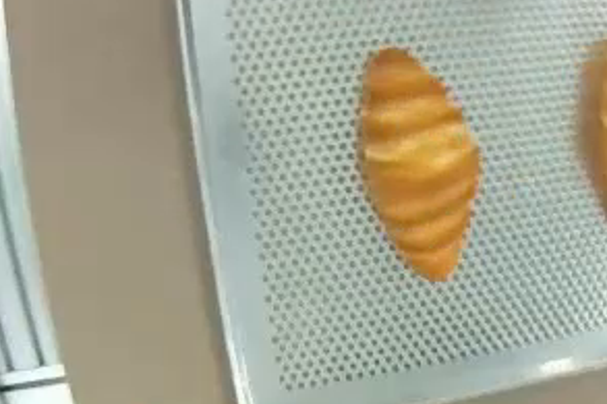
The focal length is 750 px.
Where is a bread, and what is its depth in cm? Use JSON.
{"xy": [417, 146], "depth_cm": 43.4}
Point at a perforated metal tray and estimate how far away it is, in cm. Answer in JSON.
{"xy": [338, 334], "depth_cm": 49.0}
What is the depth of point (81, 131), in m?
0.432
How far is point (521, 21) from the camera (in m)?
0.483
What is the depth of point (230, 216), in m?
0.461
